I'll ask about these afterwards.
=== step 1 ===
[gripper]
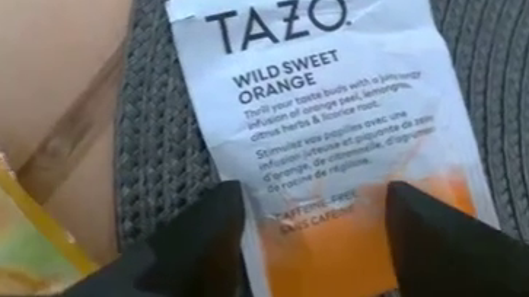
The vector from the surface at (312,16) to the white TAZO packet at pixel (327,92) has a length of 18 millimeters.
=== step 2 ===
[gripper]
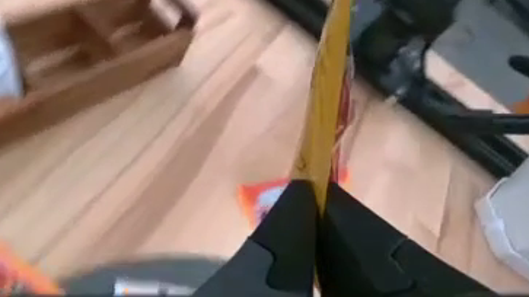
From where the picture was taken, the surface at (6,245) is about 318 millimeters away.
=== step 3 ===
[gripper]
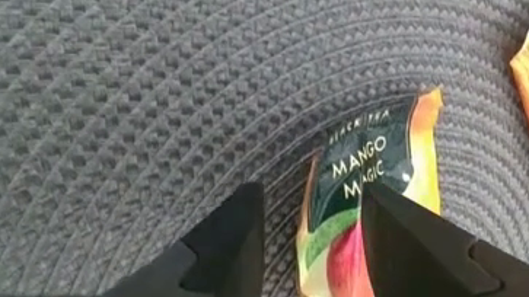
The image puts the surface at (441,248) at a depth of 72 millimeters.
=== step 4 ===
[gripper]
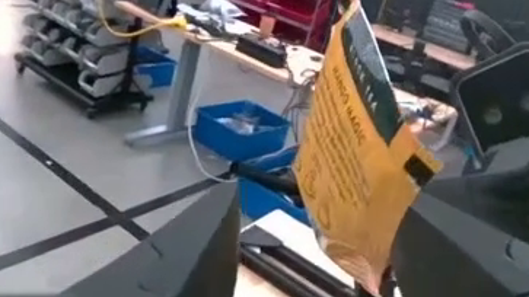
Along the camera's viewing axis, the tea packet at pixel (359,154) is 104 millimeters out.
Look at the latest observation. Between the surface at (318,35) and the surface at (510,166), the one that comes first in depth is the surface at (510,166).
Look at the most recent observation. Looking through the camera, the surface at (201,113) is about 3167 millimeters away.
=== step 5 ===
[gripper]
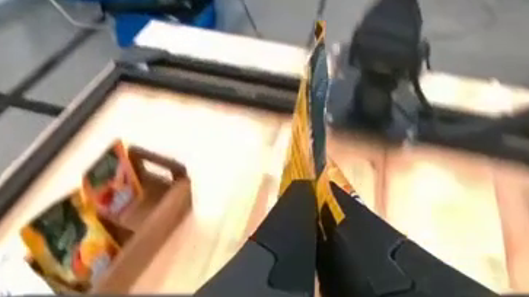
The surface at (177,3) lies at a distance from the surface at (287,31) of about 622 millimeters.
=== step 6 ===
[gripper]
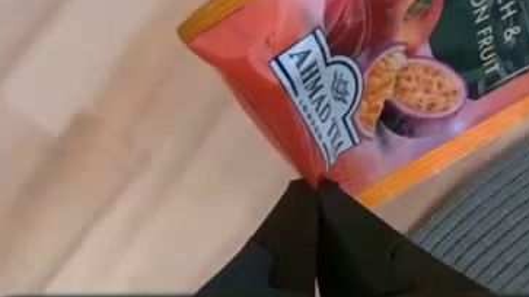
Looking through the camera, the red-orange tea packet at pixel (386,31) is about 97 millimeters away.
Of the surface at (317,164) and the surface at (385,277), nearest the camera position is the surface at (385,277).
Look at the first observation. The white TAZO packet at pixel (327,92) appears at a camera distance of 105 millimeters.
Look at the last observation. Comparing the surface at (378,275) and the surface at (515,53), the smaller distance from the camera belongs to the surface at (378,275).
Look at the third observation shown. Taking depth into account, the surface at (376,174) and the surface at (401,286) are 48 millimeters apart.
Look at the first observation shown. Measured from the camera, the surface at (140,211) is 99 millimeters away.
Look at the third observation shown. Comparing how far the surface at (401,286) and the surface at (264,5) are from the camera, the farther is the surface at (264,5).
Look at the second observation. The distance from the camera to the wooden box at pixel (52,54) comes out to 406 millimeters.
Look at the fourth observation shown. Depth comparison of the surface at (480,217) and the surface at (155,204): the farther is the surface at (155,204).
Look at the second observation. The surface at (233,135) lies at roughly 462 millimeters from the camera.
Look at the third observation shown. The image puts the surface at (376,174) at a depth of 126 millimeters.
